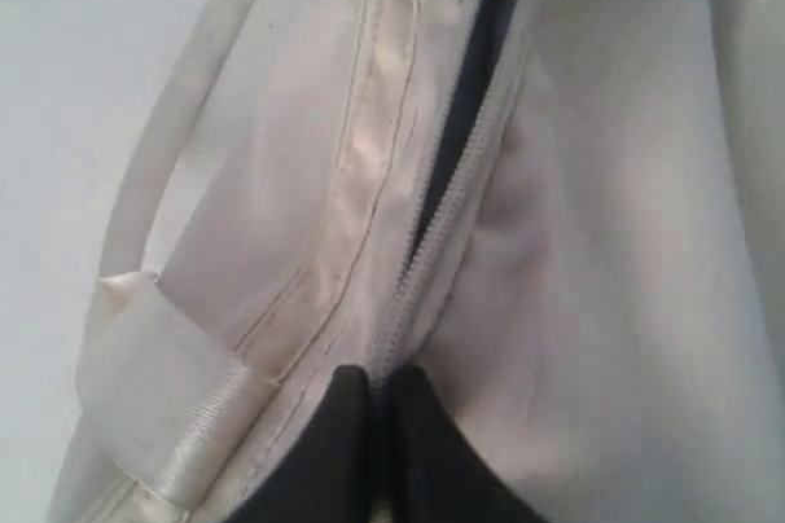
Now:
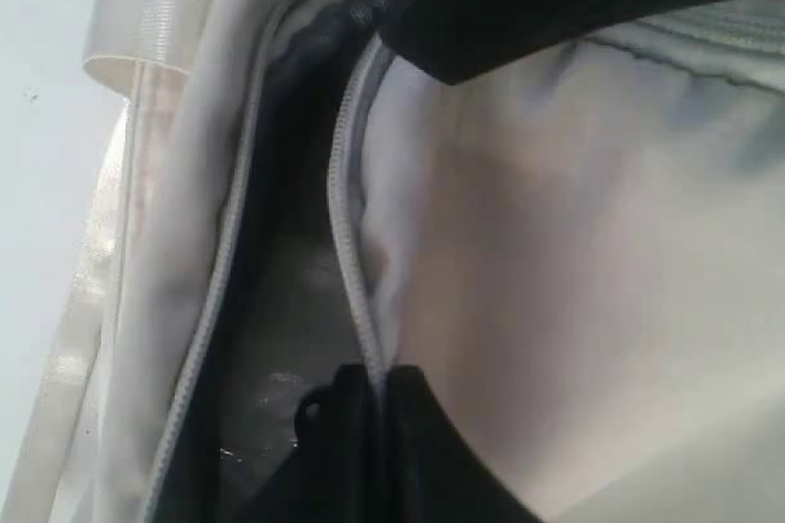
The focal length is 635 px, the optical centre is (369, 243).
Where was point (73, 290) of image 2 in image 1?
[202, 25]
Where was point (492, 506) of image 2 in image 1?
on the gripper
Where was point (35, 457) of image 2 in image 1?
[139, 165]
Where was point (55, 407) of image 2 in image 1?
[166, 124]
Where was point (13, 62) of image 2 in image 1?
out of view
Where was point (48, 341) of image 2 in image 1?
[170, 65]
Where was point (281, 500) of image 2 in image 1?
on the gripper
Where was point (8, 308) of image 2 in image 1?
[136, 29]
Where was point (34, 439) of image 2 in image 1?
[141, 148]
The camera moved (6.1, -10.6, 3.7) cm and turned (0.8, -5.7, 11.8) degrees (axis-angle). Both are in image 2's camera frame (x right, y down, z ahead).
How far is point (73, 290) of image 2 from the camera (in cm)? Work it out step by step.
Match in image 1: (202, 25)
Lens distortion: small
Corrected for the turn = (202, 25) rotated by (-0.8, 5.7, -11.8) degrees = (230, 71)
Shift in y = 71 − 290 = -219 px
Pixels from centre = 71 − 243 = -172 px
Depth = (focal length × move down − pixels from centre × move ahead) / shift = (635 × (-10.6) − (-172) × 3.7) / (-219) = (-6731 − (-636.4)) / (-219) = -6094.6 / (-219) = 27.8 cm
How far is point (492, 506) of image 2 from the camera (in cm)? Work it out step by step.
Match in image 1: it moves with the camera, so can't triangulate
Depth ≈ 7.3 cm
